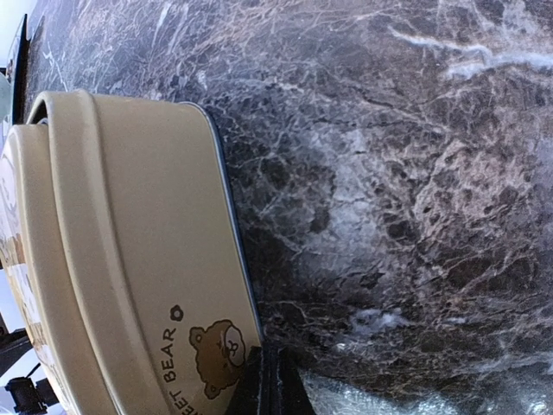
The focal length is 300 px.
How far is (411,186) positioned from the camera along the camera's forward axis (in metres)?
0.067

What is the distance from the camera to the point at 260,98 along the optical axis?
0.089 metres

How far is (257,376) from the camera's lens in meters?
0.073

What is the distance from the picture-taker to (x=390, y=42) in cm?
6.4

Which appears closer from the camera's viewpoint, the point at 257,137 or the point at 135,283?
the point at 135,283

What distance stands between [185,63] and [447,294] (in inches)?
4.75

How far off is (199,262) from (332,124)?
0.055 meters

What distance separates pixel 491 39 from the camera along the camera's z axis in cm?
4.9

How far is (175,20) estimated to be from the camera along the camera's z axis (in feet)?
0.353

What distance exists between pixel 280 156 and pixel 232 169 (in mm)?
19

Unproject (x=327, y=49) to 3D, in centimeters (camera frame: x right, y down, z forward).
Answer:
(1.6, -4.4, 7.4)

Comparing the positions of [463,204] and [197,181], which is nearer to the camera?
[463,204]

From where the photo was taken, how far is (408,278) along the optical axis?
0.070 m

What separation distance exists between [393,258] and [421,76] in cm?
4.7

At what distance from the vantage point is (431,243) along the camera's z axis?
66 millimetres

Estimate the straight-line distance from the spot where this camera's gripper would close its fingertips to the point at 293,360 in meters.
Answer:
0.009

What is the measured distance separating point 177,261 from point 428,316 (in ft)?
0.232

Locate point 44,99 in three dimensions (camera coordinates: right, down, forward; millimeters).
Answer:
(-64, -31, 64)

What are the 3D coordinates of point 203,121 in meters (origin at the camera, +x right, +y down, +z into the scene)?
(-0.022, -0.030, 0.097)

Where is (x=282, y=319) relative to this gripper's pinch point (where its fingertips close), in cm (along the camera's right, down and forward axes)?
(0.5, -1.4, 0.2)

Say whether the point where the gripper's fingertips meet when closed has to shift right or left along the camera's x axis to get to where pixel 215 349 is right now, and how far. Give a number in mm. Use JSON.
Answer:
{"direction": "left", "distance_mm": 17}

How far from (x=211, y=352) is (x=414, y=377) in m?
0.062

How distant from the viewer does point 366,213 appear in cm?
7.5

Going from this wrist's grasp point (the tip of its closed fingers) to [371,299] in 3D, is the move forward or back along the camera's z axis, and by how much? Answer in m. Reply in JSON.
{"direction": "back", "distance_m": 0.017}
